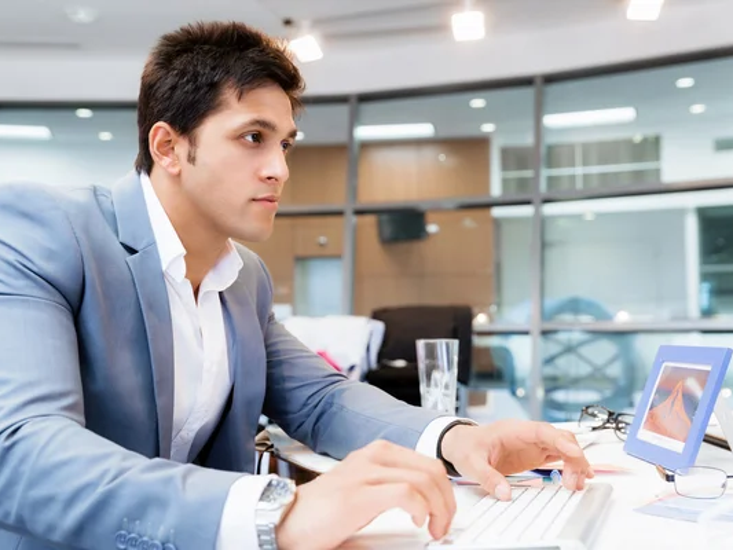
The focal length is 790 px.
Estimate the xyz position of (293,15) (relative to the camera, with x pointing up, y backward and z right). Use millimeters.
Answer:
(1499, -4584, -421)

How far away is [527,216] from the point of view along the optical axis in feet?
16.1

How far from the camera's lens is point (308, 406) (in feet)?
4.29

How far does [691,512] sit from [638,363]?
13.0ft

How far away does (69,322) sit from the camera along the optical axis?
92cm

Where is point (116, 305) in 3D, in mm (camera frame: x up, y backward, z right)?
(-40, -1034, -327)

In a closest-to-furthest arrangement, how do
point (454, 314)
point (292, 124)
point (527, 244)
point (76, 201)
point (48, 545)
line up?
1. point (48, 545)
2. point (76, 201)
3. point (292, 124)
4. point (454, 314)
5. point (527, 244)

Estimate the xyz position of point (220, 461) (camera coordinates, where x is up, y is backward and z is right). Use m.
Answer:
(-0.29, -1.23, -0.23)

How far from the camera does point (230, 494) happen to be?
71cm

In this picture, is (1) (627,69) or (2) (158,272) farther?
(1) (627,69)

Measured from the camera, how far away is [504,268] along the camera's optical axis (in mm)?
4926

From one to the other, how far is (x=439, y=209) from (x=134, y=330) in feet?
13.6

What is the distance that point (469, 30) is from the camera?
4.16 m

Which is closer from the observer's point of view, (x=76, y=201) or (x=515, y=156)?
(x=76, y=201)

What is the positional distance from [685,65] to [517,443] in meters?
4.21

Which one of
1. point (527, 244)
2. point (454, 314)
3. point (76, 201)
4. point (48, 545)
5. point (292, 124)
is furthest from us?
point (527, 244)

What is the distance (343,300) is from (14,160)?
249 cm

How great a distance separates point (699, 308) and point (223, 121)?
12.7ft

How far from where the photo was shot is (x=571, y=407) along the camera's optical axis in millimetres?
4736

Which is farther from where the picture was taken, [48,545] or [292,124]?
[292,124]

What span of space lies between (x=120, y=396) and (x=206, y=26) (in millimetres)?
647

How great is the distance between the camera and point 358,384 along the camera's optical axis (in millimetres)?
1311

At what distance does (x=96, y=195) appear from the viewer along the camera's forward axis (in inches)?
45.1
